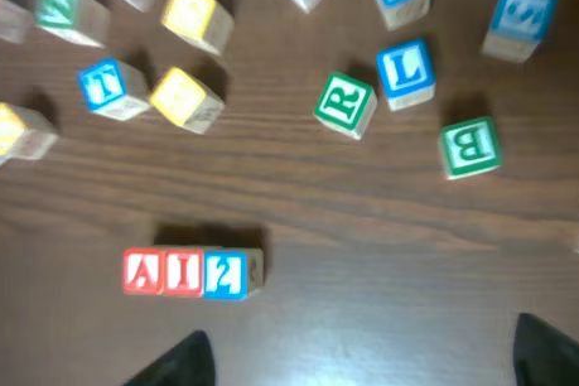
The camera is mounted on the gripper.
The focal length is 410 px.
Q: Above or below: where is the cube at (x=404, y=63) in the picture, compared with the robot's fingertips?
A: above
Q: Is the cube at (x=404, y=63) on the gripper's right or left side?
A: right
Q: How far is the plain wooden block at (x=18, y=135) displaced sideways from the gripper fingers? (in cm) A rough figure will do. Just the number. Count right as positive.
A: -24
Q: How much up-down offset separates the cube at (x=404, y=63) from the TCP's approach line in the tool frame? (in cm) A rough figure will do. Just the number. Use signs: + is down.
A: -5
